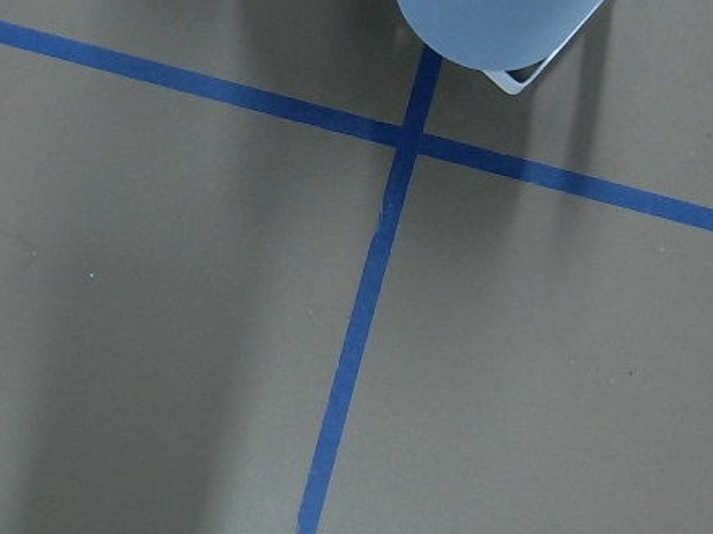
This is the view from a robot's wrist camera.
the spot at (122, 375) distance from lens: 13.2 inches.
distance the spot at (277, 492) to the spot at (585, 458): 5.6 inches.
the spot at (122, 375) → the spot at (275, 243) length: 3.6 inches.
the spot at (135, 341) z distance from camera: 13.3 inches.
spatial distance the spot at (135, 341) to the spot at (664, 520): 10.1 inches.
